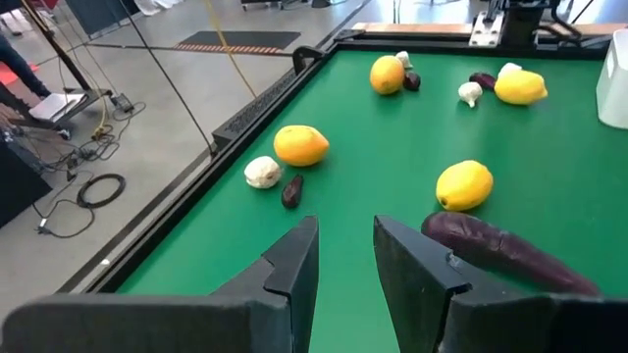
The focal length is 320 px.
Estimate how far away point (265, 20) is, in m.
3.778
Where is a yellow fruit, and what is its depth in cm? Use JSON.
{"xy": [465, 180], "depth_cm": 33.9}
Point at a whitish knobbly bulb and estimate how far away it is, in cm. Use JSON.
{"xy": [469, 91], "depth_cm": 49.1}
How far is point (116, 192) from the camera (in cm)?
186.3
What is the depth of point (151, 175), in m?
1.949
